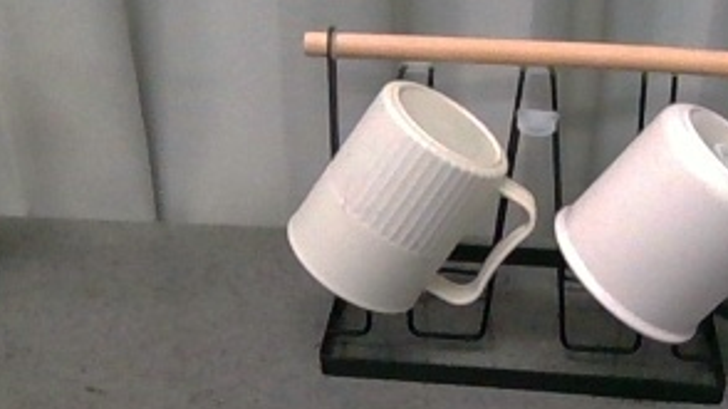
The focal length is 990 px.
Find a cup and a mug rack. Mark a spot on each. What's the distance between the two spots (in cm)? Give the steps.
Cup: pixel (414, 179), depth ≈ 47.5 cm
Mug rack: pixel (550, 340), depth ≈ 58.3 cm
Gap across the image ≈ 12.0 cm
Depth gap = 58.3 - 47.5 = 10.8 cm
Distance = √(gap across the image² + depth gap²) = √(12.0² + 10.8²) = 16.1 cm
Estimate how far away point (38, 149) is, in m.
0.690
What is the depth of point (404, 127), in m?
0.472
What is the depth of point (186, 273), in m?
0.656
